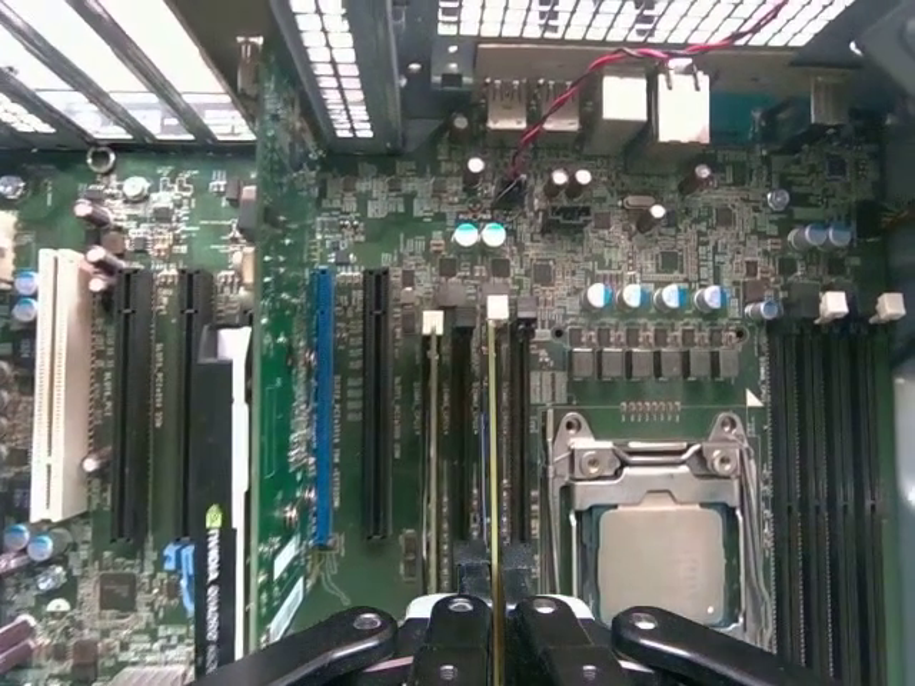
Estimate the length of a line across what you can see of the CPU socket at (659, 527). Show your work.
Real size: about 7.4 cm
Edges: (549, 526), (759, 528)
Size in the image = sqrt((759 - 549)^2 + (528 - 526)^2) = 210 px
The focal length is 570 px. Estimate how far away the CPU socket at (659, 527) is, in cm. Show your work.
Distance = focal length * real size / size in the image = 570 * 7.4 / 210 = 20.1 cm
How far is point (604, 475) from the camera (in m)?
0.195
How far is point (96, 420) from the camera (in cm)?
18.8
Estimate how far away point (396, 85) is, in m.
0.157
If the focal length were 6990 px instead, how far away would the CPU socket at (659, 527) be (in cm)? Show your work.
Distance = focal length * real size / size in the image = 6990 * 7.4 / 210 = 246.3 cm
